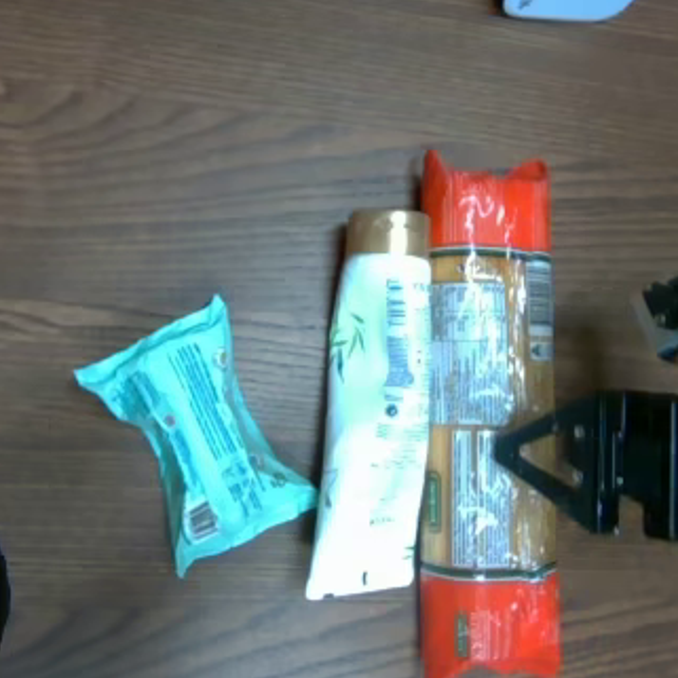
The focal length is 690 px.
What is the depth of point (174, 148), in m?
0.40
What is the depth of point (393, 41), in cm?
43.2
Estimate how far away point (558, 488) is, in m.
0.34
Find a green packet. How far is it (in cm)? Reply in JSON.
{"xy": [167, 387], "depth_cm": 35.1}
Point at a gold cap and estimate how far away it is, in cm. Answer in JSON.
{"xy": [387, 231], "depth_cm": 37.4}
